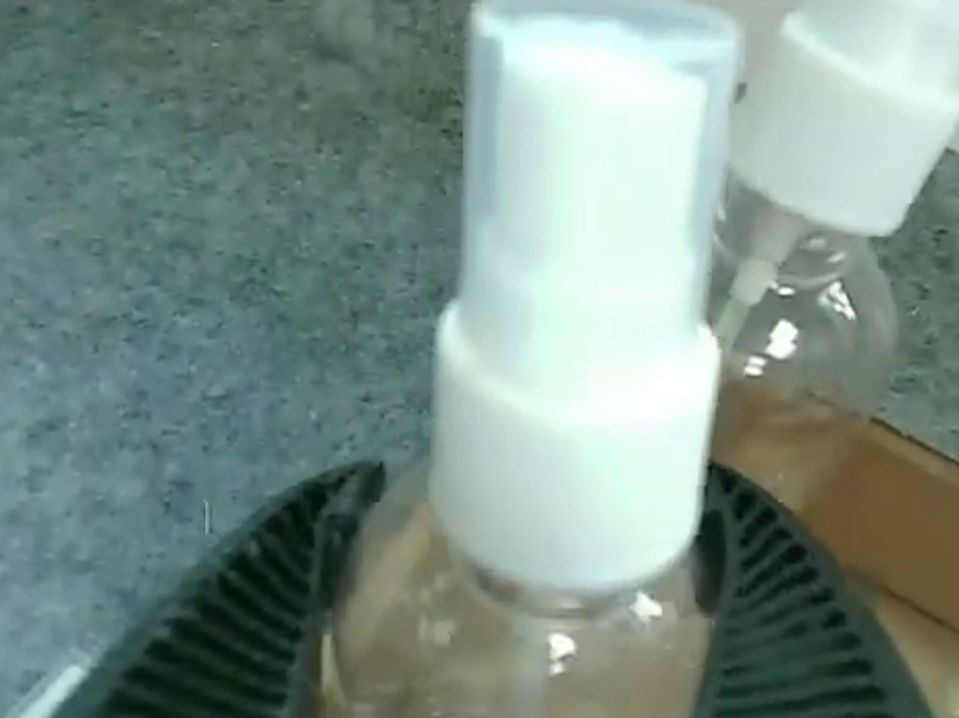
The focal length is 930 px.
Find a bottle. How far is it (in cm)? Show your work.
Position in the image: (850, 115)
Endpoints: (745, 99), (931, 172)
Span in the image = √((931 − 745)² + (172 − 99)²) = 200 px
Real span ≈ 2.1 cm
Depth = focal length × real span / span in the image = 930 × 2.1 / 200 = 9.8 cm
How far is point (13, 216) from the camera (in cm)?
23.9
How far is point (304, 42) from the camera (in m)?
0.30
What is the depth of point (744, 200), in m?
0.10
